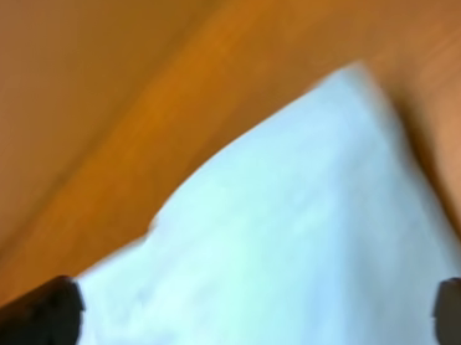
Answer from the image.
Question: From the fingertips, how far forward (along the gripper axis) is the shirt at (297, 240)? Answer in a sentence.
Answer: The shirt at (297, 240) lies ahead of the gripper tips, along the gripper axis, by 5.9 in.

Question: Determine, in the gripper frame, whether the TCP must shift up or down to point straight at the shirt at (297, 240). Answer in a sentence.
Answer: To aim directly at the shirt at (297, 240), the end effector must shift, in its own frame, down.

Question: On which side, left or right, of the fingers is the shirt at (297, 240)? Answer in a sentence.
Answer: Horizontally, the shirt at (297, 240) is offset from the gripper to the right.

